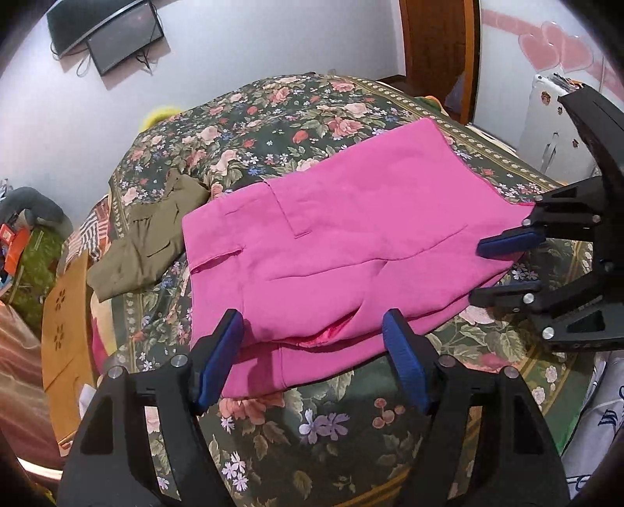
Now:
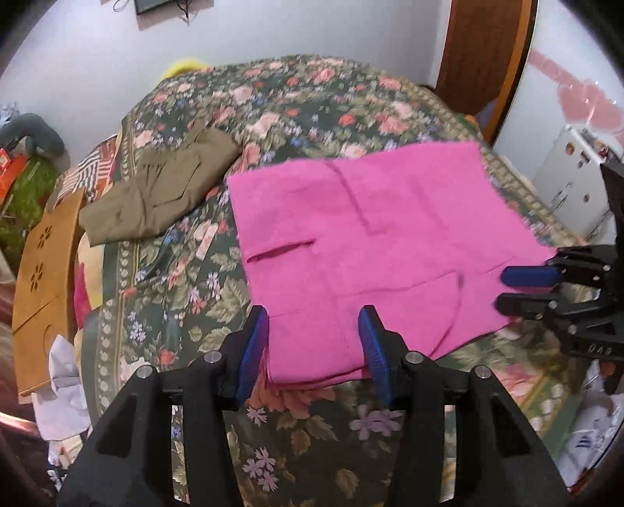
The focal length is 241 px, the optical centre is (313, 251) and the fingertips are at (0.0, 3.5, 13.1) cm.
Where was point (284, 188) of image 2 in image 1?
[223, 212]
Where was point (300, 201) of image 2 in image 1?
[235, 220]
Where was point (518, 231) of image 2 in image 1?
[490, 199]
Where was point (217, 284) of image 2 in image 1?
[192, 317]
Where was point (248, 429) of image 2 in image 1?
[223, 437]
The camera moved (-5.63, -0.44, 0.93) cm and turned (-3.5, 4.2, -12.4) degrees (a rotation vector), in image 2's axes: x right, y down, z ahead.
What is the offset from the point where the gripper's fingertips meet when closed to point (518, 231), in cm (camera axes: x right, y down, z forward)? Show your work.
In image 1: (490, 199)
Lens distortion: too large to triangulate
Depth ≈ 19.0 cm
Right of the camera ≈ 22.3 cm
Down from the camera ≈ -2.2 cm
Offset = (right, down, depth) - fingertips = (22.3, -2.2, 19.0) - (0.0, 3.5, 13.1) = (22.3, -5.7, 5.9) cm
Between the fingers? no
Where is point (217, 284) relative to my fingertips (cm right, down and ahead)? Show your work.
In image 1: (192, 317)
Lens distortion: too large to triangulate
Depth ≈ 18.0 cm
Right of the camera ≈ -7.6 cm
Down from the camera ≈ 2.6 cm
Offset = (right, down, depth) - fingertips = (-7.6, 2.6, 18.0) - (0.0, 3.5, 13.1) = (-7.6, -0.9, 4.9) cm
Between the fingers? no
